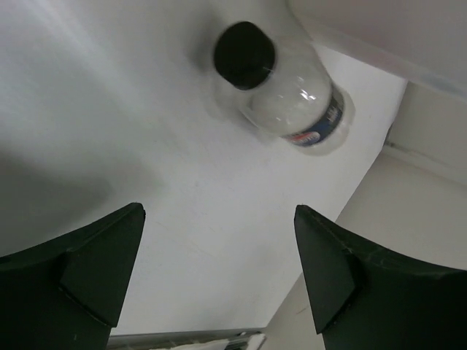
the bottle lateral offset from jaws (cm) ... right: 4.0
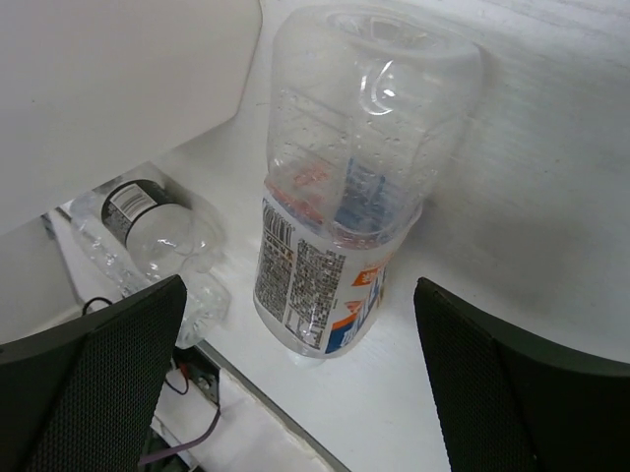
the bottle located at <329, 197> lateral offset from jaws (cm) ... right: 1.2
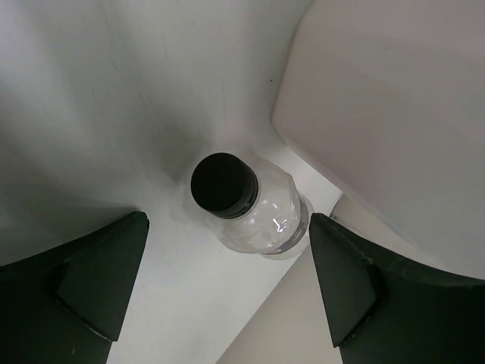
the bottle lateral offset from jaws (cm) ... right: 1.8
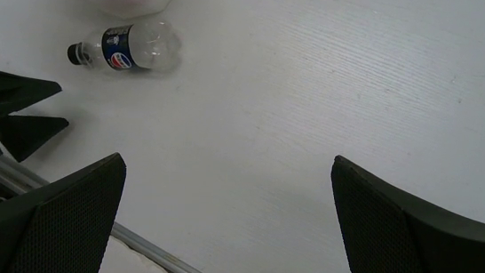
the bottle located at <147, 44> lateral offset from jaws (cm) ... left: 12.5
